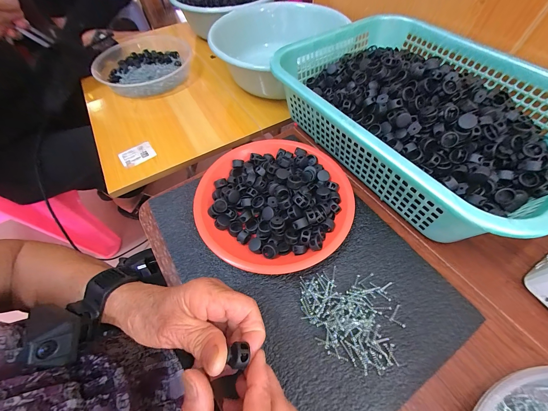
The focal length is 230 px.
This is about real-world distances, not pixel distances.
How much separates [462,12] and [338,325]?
1.685 feet

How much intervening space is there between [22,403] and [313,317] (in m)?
0.237

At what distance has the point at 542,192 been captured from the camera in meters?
0.231

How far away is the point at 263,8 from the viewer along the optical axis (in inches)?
22.82

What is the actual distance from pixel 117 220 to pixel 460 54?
115.7 centimetres

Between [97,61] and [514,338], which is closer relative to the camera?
[514,338]

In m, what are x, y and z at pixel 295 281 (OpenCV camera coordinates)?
(0.025, 0.087, 0.262)

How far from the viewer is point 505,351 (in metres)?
0.225

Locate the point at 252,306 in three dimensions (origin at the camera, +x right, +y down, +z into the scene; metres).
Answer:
(-0.018, 0.082, 0.188)

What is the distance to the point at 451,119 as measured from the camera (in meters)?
0.259

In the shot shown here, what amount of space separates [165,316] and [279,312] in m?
0.116

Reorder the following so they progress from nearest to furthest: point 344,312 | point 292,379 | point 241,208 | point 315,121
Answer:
1. point 292,379
2. point 344,312
3. point 241,208
4. point 315,121

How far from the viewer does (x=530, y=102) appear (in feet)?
1.079

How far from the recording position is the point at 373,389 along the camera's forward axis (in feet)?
0.683

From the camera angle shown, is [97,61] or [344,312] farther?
[97,61]

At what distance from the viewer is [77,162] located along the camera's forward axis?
516 mm

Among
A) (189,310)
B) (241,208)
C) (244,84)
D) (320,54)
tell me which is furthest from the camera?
(244,84)

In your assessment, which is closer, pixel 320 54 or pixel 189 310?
pixel 189 310

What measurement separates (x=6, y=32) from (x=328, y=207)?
0.648 meters

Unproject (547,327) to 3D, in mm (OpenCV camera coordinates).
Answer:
(284, 126, 239)

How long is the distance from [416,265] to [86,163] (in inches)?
25.75

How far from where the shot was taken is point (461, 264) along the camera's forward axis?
27.8 cm

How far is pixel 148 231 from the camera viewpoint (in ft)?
1.017
